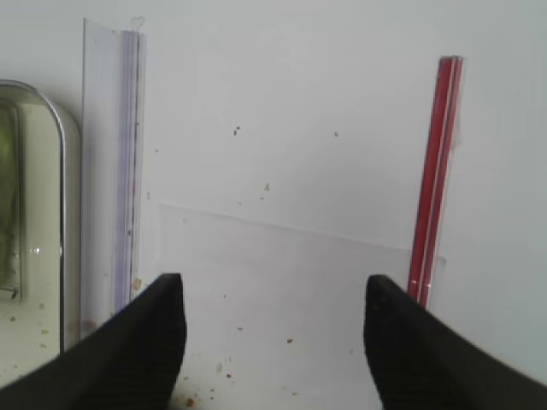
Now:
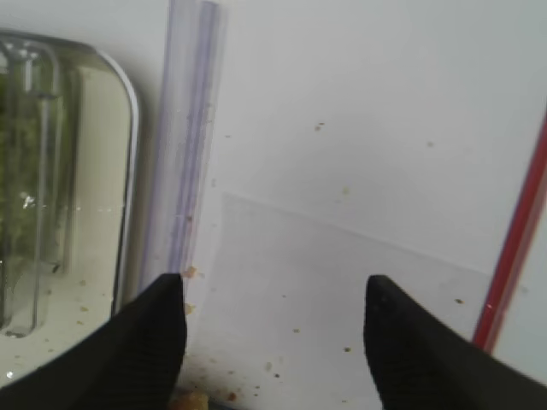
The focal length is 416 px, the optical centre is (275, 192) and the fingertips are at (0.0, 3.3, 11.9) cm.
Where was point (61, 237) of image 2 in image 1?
[16, 265]
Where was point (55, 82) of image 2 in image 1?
out of view
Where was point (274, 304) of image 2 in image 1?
[219, 305]
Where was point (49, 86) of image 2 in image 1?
out of view
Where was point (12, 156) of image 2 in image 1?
out of view
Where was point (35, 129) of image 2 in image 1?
out of view
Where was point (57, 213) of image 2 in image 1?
[10, 242]
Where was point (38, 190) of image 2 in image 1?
out of view
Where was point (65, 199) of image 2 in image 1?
[16, 228]
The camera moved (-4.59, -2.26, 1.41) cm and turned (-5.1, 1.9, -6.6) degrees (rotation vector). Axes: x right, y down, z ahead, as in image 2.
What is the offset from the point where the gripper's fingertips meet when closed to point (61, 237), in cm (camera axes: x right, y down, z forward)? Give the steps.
Same point in image 1: (16, 265)
Lens distortion: small
With the camera's turn undone = (16, 265) rotated by (5.1, -1.9, 6.6) degrees = (-6, 197)
Shift in x = -6 - 61 = -67 px
Pixels from centre = -6 - 275 = -281 px
Depth = (focal length · move right - pixels from centre · move ahead) / shift = (416 · (-4.59) - (-281) · 1.41) / (-67) = (-1909.44 - (-396.21)) / (-67) = -1513.23 / (-67) = 22.6 cm
Right of the camera = (x - centre x) · depth / focal length = (61 - 275) · 22.6 / 416 = -11.6 cm
Down from the camera = (y - centre y) · depth / focal length = (237 - 192) · 22.6 / 416 = 2.4 cm
From the fingertips = (right, down, depth) - fingertips = (-11.6, 2.4, 22.6) - (0.0, 3.3, 11.9) = (-11.6, -0.9, 10.7) cm
Is that point where the fingertips would close? no
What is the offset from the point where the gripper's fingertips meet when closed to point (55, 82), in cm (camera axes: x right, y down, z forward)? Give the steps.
Same point in image 1: out of view, so can't triangulate
Estimated depth ≈ 18.8 cm
Right of the camera ≈ -9.8 cm
Down from the camera ≈ -4.9 cm
From the fingertips = (right, down, depth) - fingertips = (-9.8, -4.9, 18.8) - (0.0, 3.3, 11.9) = (-9.8, -8.2, 6.9) cm
Is that point where the fingertips would close? no
